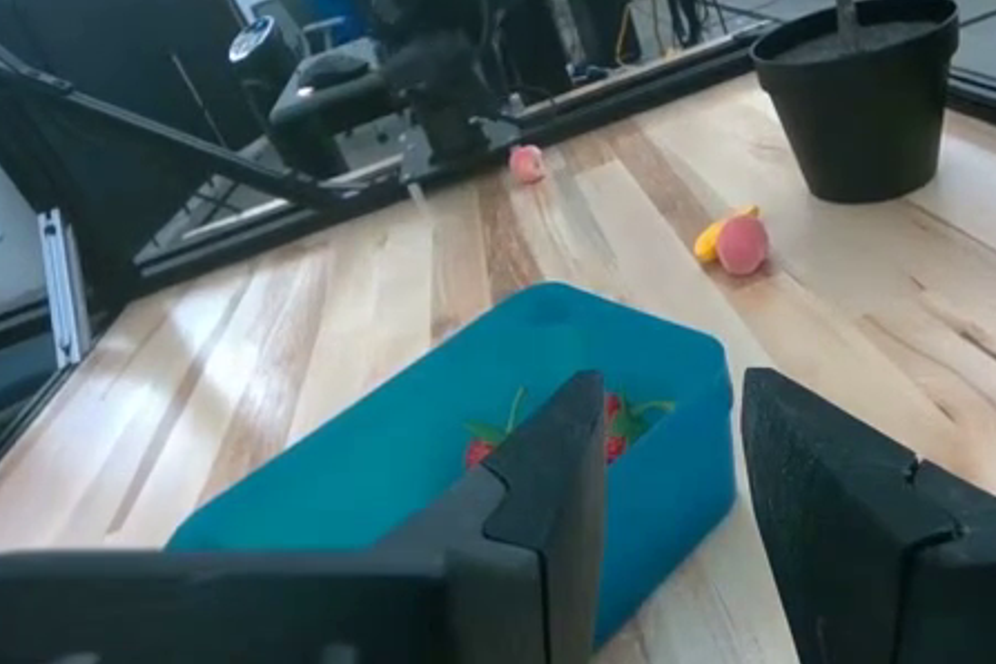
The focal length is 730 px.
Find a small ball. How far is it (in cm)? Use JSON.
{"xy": [745, 235], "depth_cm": 41.9}
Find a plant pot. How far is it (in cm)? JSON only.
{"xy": [858, 101], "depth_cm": 40.9}
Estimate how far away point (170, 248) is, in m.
0.741
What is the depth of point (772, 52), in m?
0.478
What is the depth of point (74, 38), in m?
3.161
